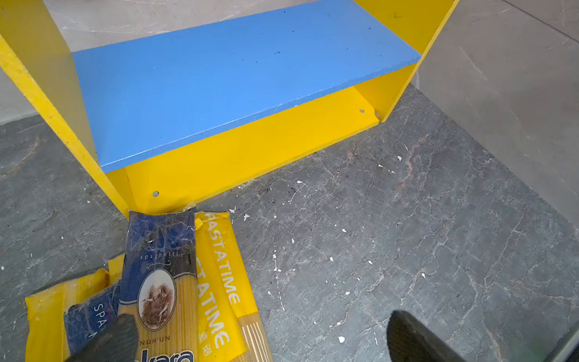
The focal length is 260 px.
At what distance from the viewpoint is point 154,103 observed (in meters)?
0.304

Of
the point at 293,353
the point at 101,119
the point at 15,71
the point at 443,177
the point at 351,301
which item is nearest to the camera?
the point at 15,71

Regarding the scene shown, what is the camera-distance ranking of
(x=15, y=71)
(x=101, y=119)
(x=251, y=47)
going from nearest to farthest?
(x=15, y=71) → (x=101, y=119) → (x=251, y=47)

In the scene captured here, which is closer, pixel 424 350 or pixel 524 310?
pixel 424 350

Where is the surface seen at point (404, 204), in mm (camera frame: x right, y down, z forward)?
(193, 38, 466)

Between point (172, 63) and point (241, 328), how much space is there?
332 mm

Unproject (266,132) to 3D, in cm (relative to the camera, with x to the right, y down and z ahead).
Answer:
(-4.6, -8.6, 48.7)

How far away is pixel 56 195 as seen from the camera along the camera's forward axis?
14.45 inches

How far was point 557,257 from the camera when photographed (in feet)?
1.518

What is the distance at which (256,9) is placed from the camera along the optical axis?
0.587 meters

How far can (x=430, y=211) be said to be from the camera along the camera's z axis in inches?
18.39

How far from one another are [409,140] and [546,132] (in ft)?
0.790

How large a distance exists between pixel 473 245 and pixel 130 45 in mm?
599

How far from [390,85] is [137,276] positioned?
508 millimetres

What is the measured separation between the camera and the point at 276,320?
13.24 inches

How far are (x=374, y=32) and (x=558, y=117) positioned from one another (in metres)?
0.366

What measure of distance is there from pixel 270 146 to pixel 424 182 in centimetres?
28.7

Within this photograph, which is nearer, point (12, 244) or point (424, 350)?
point (424, 350)

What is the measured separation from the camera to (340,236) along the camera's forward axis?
41.5 cm

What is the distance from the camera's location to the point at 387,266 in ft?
1.321

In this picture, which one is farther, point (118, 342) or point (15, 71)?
point (15, 71)

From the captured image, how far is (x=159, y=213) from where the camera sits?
371 mm

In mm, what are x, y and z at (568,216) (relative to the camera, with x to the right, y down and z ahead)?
(528, 65, 554)
